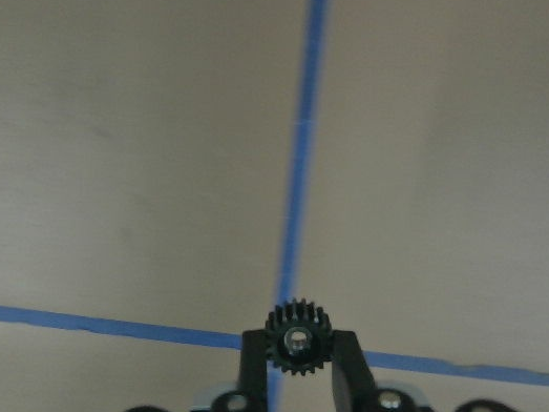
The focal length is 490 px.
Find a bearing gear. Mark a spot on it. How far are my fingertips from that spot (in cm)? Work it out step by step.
Where the fingertips would meet: at (298, 362), depth ≈ 16.0 cm
Bearing gear: at (298, 330), depth ≈ 15.2 cm
Forward = object depth - fingertip depth = 15.2 - 16.0 = -0.8 cm
Right of the fingertips ≈ -0.1 cm
Down from the fingertips ≈ -1.3 cm
Distance = √(forward² + right² + down²) = √((-0.8)² + (-0.1)² + (-1.3)²) = 1.5 cm
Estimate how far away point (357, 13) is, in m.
0.253
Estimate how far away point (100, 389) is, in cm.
29.9
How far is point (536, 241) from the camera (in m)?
0.283
